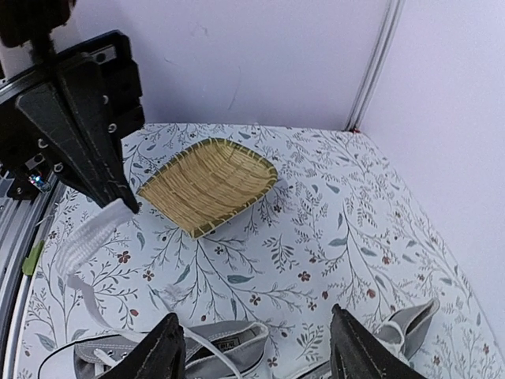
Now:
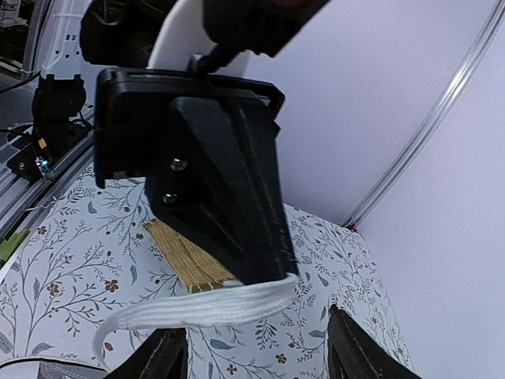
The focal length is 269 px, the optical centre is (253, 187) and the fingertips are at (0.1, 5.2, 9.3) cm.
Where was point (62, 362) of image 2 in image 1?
[94, 338]
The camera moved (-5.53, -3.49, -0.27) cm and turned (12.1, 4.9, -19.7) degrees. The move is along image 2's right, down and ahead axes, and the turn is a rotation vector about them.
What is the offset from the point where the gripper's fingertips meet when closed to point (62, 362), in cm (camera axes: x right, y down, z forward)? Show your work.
In image 1: (94, 338)
Lens distortion: significant, but it mostly cancels in the depth
With the camera's turn undone = (94, 338) rotated by (-12.1, -4.9, 19.7) degrees = (-27, 352)
Shift in x = -27 - 62 = -89 px
Pixels from centre = -27 - 253 = -280 px
Depth = (focal length * move right - pixels from centre * move ahead) / shift = (269 * (-5.53) - (-280) * (-0.27)) / (-89) = (-1487.57 - 75.6) / (-89) = -1563.17 / (-89) = 17.6 cm
Right of the camera: about -18.5 cm
Down from the camera: about 16.9 cm
Offset = (right, down, depth) - fingertips = (-18.5, 16.9, 17.6) - (0.1, 5.2, 9.3) = (-18.6, 11.7, 8.3) cm
Would closing now pinch that exact spot? no
